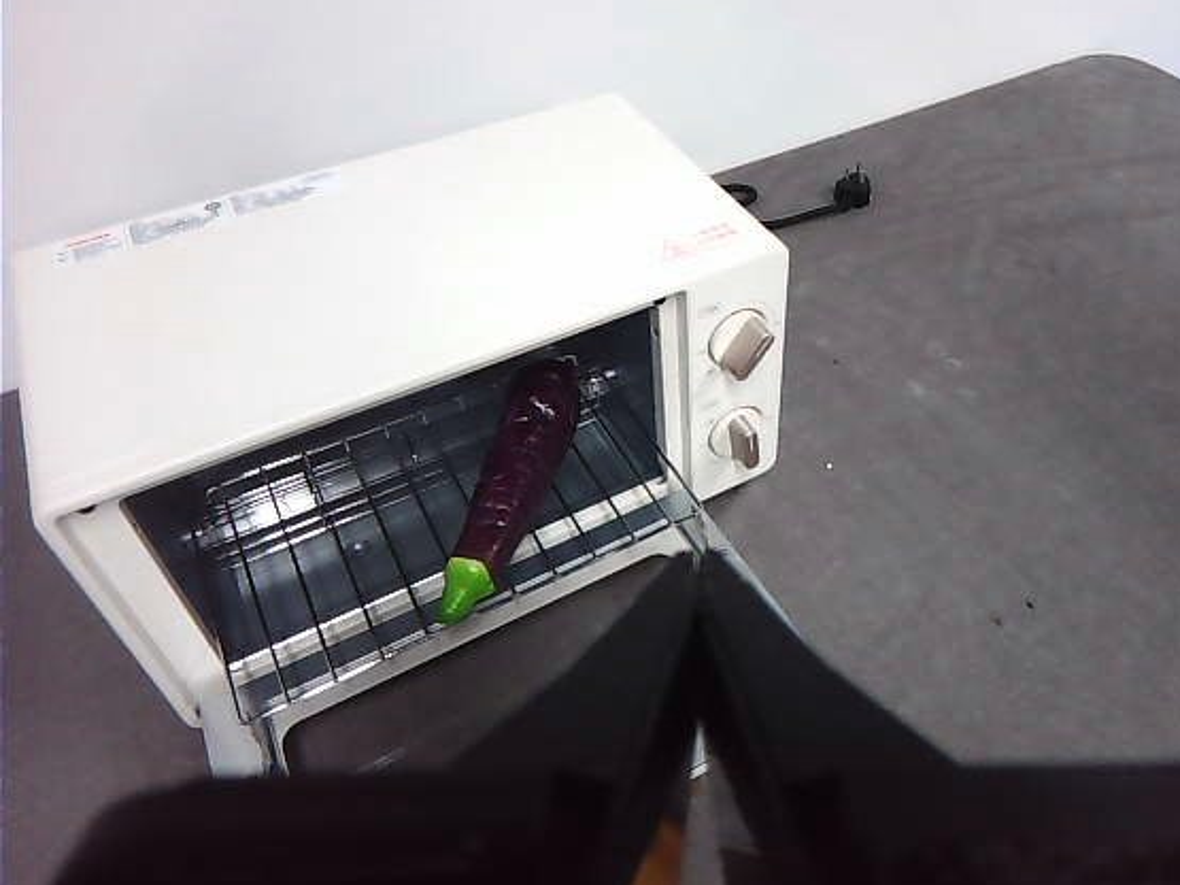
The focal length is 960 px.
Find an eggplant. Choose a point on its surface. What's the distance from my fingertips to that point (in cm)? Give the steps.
Where the fingertips would meet: pixel (704, 620), depth ≈ 12.3 cm
Eggplant: pixel (536, 428), depth ≈ 52.9 cm
Forward = object depth − fingertip depth = 52.9 − 12.3 = 40.6 cm
Right of the fingertips ≈ -8.9 cm
Down from the fingertips ≈ -0.7 cm
Distance = √(forward² + right² + down²) = √(40.6² + (-8.9)² + (-0.7)²) = 41.6 cm
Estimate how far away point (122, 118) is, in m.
0.667
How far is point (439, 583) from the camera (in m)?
0.545
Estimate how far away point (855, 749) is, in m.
0.080
